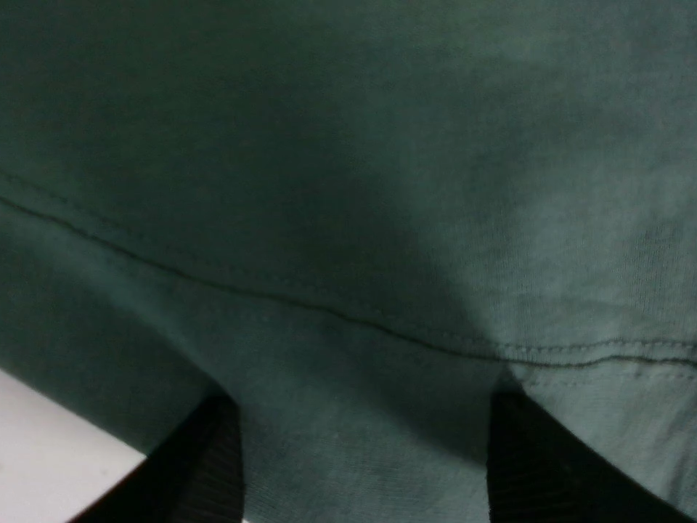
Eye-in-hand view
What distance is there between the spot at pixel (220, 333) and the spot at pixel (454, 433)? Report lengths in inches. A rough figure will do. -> ~2in
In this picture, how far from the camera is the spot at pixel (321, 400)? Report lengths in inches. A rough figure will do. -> ~5in
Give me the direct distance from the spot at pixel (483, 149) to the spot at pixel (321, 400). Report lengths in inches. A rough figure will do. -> ~2in
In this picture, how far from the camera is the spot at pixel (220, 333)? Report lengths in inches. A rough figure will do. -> ~5in
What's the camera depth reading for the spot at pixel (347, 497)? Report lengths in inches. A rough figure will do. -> ~5in
